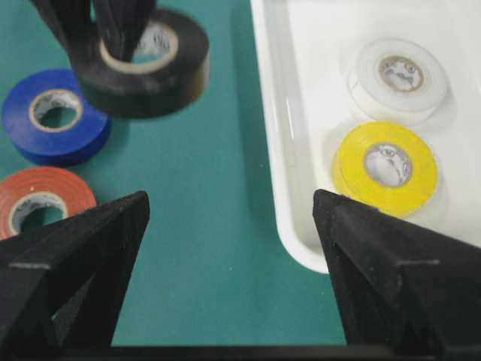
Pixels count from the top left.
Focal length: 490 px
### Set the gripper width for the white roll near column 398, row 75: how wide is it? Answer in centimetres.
7.5 cm

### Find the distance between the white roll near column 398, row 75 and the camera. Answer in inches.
15.6 in

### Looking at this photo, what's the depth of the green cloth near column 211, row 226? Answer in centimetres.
33.7 cm

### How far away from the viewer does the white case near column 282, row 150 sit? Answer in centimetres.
32.8 cm

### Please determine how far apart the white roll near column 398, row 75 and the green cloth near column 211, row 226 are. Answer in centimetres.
19.9 cm

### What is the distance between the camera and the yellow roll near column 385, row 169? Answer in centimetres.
36.1 cm

